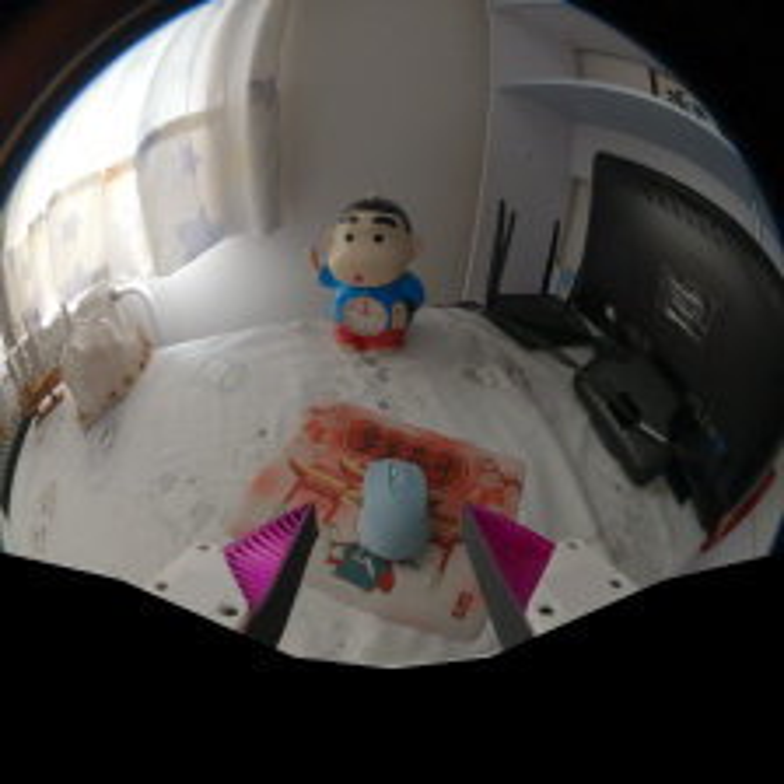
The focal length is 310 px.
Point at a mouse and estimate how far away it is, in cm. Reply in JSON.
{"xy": [393, 523], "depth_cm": 23.1}
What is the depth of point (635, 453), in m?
0.292
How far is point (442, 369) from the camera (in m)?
0.433
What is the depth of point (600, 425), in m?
0.352
